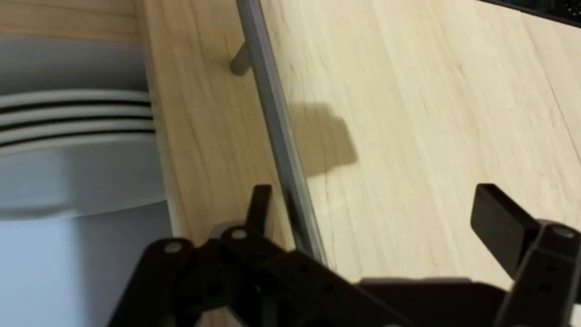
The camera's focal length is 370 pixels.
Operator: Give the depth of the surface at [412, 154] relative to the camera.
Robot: About 24.1 cm.
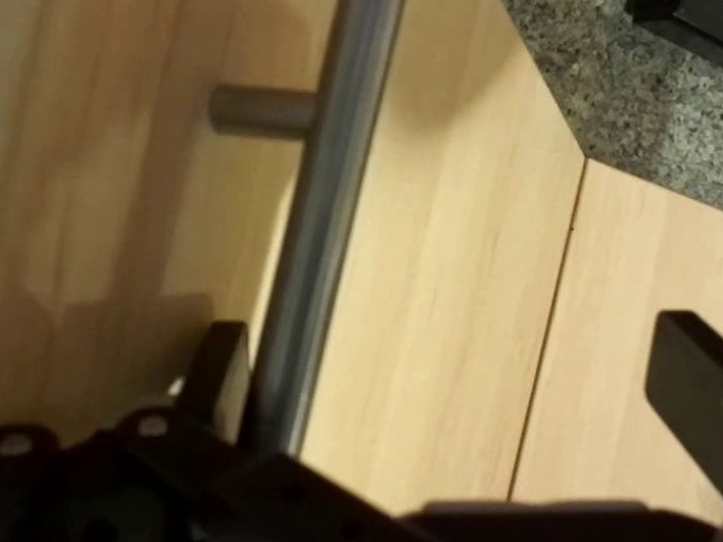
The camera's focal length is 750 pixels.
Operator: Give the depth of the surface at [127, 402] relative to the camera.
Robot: About 13.4 cm.
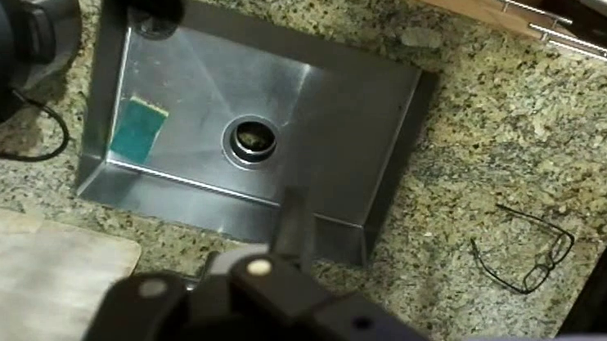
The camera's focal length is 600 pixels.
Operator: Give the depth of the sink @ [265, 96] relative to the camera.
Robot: About 110.9 cm.
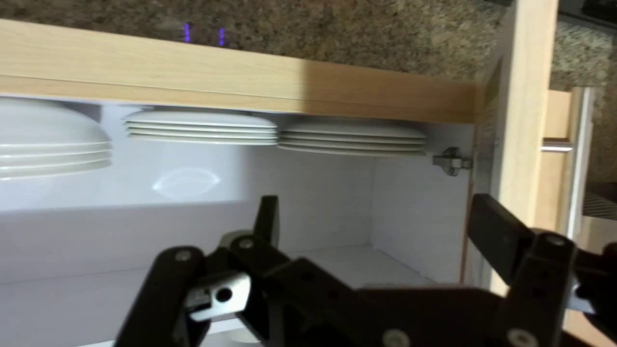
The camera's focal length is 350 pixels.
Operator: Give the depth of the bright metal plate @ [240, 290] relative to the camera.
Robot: About 11.5 cm.
